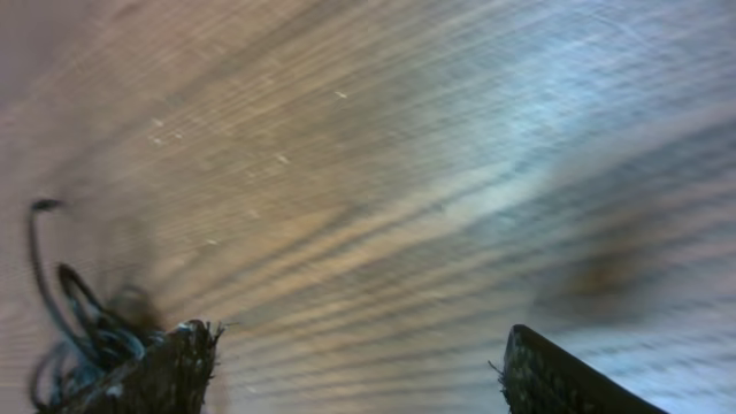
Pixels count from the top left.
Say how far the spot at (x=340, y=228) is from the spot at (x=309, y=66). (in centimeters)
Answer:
Around 7.4 centimeters, point to point.
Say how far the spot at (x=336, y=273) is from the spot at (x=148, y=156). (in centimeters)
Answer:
Around 14.7 centimeters, point to point.
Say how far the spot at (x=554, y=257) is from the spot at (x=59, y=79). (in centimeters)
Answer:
Around 34.4 centimeters, point to point.
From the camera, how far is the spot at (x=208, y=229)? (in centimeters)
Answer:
About 20.8 centimeters from the camera.
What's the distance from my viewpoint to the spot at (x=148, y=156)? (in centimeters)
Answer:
About 22.8 centimeters from the camera.
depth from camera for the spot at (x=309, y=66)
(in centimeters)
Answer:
16.7 centimeters.
